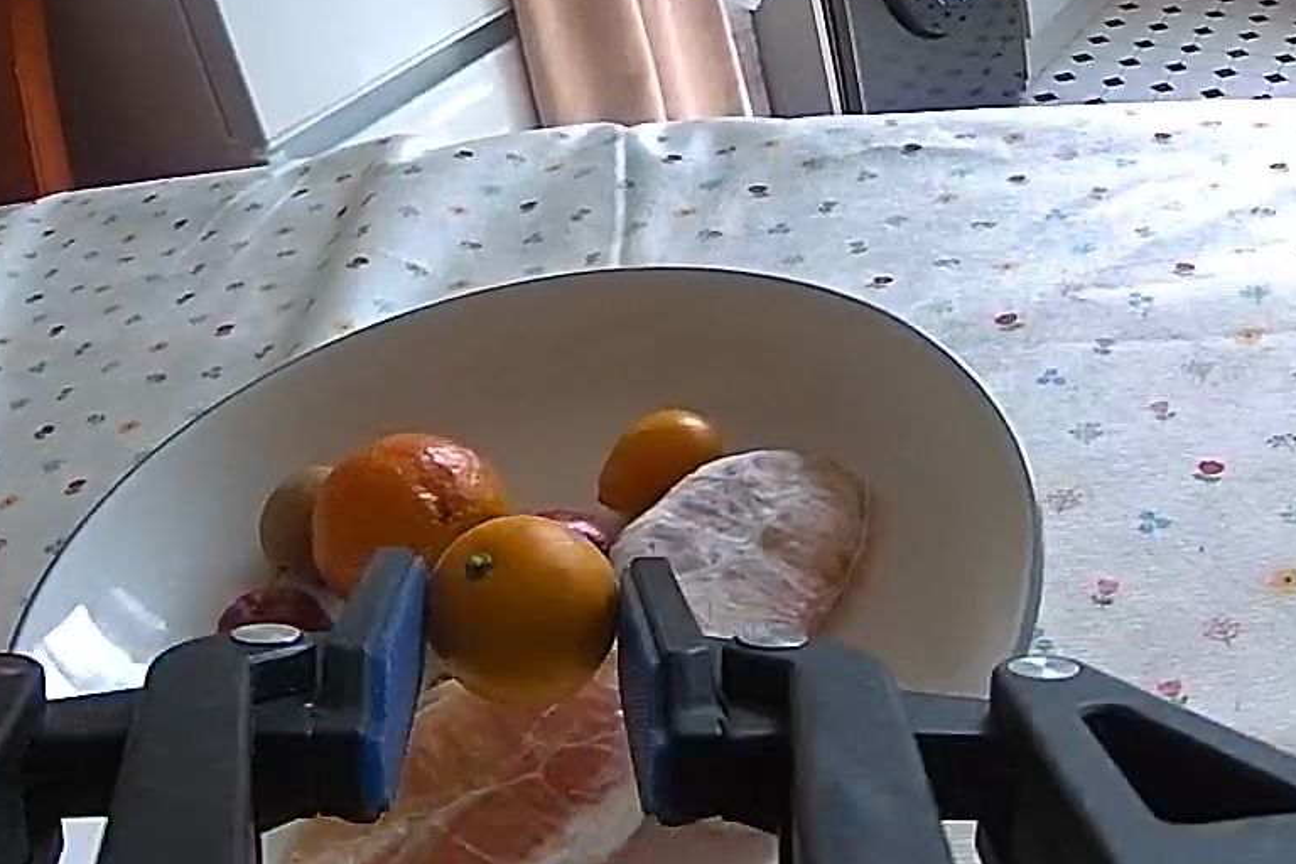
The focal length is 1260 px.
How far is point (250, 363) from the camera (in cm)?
40.5
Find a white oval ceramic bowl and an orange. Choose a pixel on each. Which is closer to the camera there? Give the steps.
White oval ceramic bowl: pixel (535, 372), depth ≈ 31.0 cm
Orange: pixel (412, 493), depth ≈ 25.0 cm
Comparison: 25.0 < 31.0
Closer: orange
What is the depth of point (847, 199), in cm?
40.2
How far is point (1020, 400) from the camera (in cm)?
28.9
